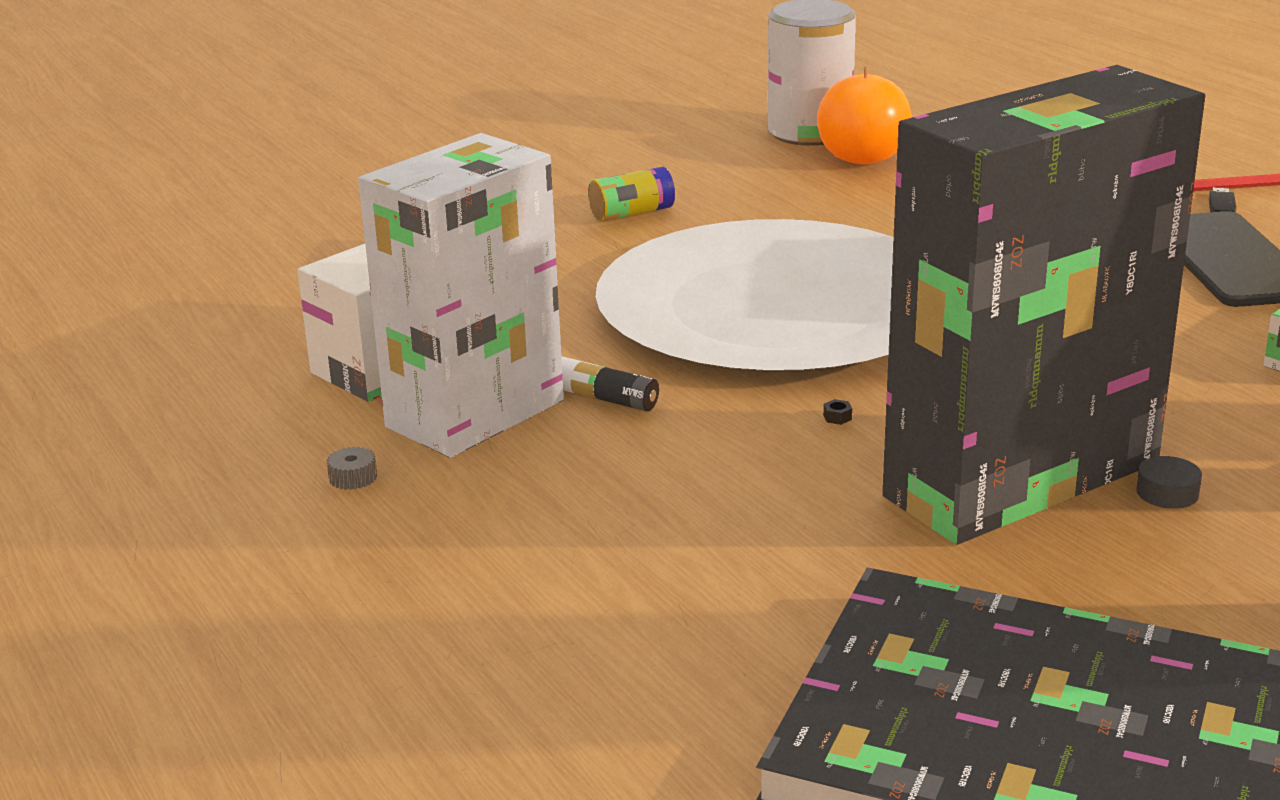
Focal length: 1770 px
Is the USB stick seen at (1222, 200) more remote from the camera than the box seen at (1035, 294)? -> yes
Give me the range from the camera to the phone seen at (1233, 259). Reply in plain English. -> The depth is 1.28 m.
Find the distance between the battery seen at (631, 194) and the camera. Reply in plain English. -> Somewhere near 1.38 m.
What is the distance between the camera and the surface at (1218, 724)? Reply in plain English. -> Approximately 0.80 m.
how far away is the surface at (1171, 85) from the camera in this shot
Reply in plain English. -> It's about 0.95 m away.
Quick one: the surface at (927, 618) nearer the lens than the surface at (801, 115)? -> yes
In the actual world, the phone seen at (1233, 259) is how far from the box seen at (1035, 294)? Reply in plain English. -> 0.42 m or so.
